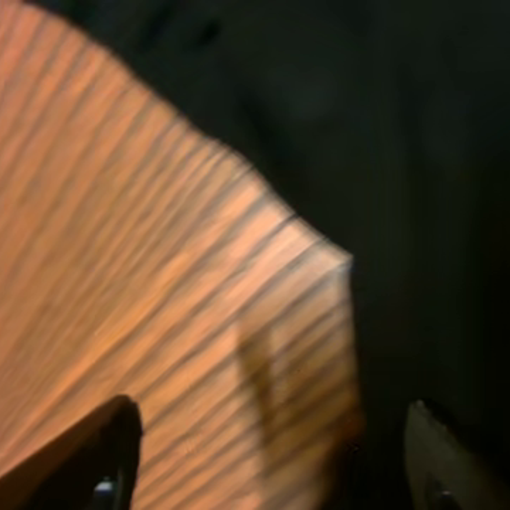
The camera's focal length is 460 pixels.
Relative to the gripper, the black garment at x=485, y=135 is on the right.
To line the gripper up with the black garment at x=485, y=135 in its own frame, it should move 5.0 cm right and 5.2 cm up.
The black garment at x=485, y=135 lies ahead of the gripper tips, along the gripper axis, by 3.8 cm.
